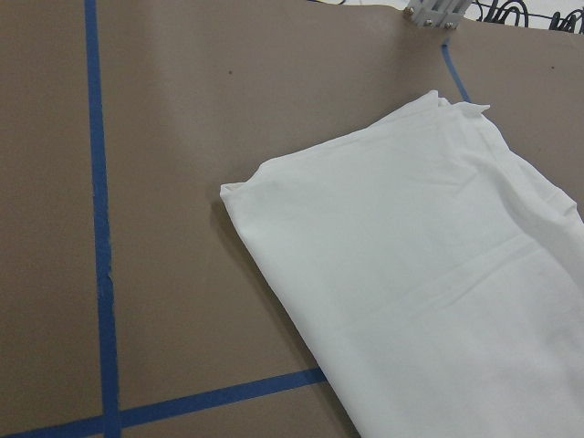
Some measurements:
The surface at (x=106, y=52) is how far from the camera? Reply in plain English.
Depth: 0.375 meters.
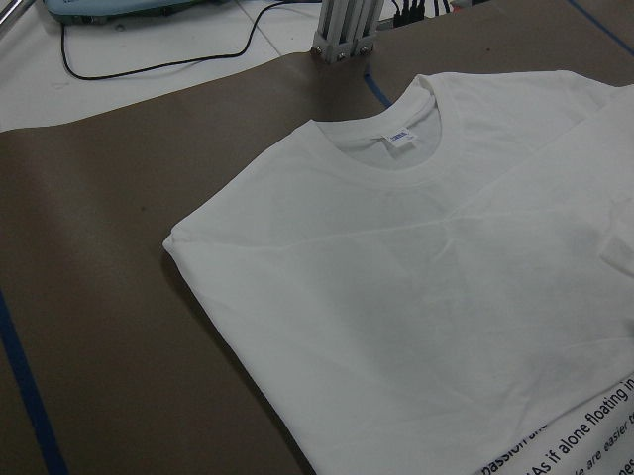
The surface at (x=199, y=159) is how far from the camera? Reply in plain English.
Depth: 0.421 meters.
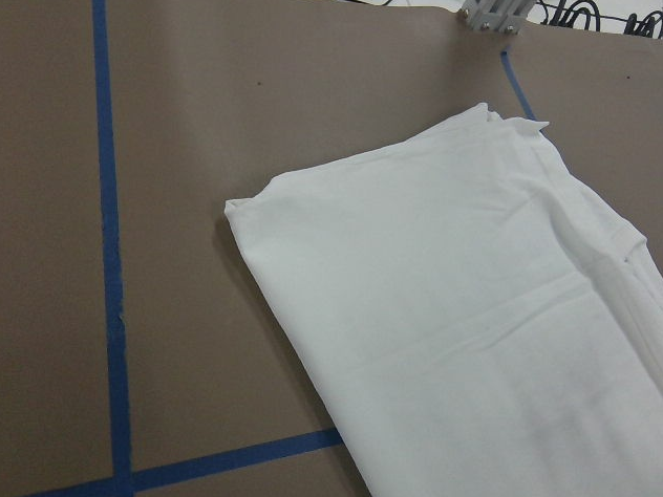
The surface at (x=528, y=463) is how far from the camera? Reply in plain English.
Depth: 0.315 meters.
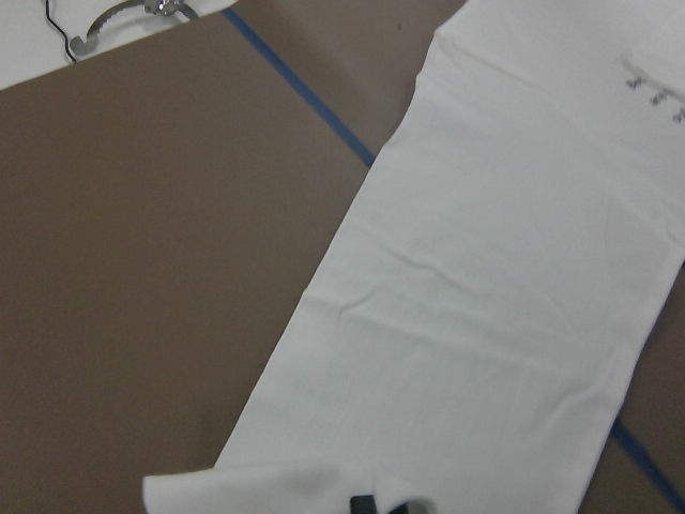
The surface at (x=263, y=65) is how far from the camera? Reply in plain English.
Depth: 0.431 meters.
